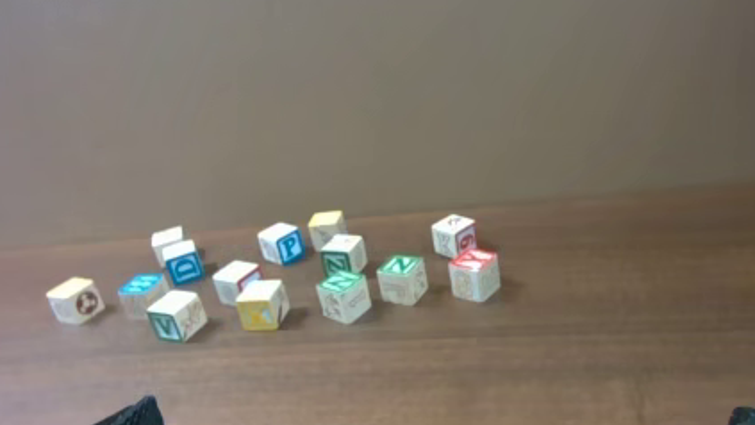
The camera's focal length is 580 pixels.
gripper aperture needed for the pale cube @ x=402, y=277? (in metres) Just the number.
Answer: 0.040
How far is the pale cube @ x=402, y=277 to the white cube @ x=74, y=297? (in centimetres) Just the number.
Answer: 30.4
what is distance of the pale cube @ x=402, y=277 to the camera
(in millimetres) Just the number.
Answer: 468
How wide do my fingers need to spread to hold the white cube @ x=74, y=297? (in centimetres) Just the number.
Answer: 4.1
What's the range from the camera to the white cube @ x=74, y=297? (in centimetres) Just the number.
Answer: 51.7
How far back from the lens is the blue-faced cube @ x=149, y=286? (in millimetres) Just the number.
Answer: 508
